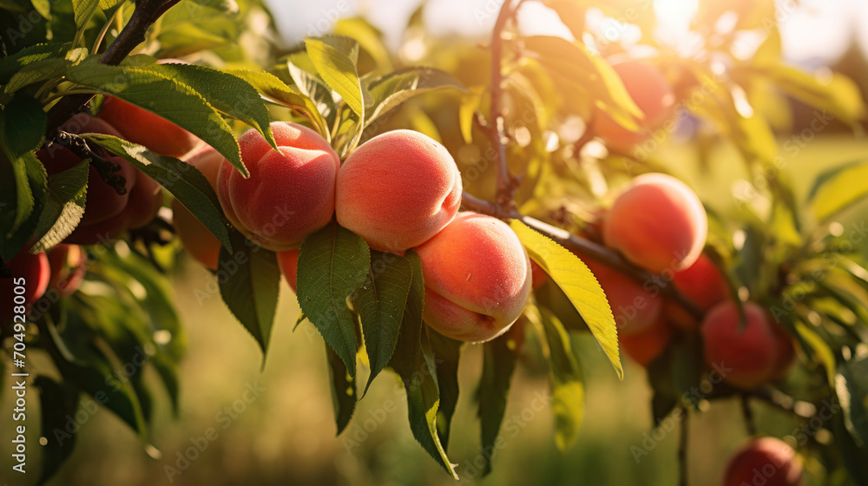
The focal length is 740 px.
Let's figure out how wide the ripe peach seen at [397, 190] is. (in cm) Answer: 6.9 cm
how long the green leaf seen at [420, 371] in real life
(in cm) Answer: 11.9 cm
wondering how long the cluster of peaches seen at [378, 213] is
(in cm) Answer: 19.0 cm
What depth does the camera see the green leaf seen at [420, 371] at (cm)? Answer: 38.8 cm
